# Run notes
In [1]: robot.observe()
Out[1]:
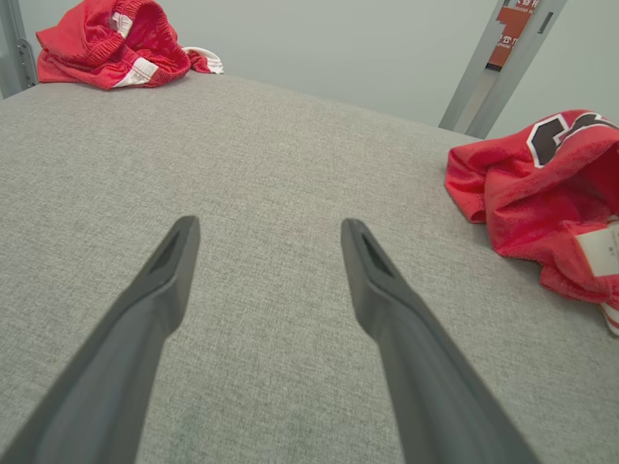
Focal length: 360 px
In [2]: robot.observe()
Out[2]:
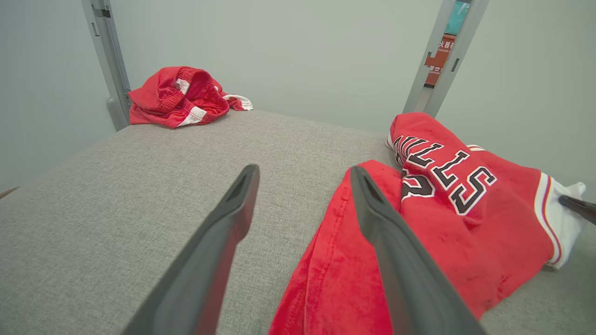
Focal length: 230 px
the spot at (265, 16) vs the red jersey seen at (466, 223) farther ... the spot at (265, 16)
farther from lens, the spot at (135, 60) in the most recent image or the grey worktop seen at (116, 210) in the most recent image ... the spot at (135, 60) in the most recent image
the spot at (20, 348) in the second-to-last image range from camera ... 0.15m
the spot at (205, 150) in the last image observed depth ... 0.32m
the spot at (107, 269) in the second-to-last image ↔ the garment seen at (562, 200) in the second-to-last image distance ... 0.29m
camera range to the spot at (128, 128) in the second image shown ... 0.38m
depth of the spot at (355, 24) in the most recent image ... 0.60m
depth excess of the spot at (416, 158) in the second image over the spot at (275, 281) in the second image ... 0.08m
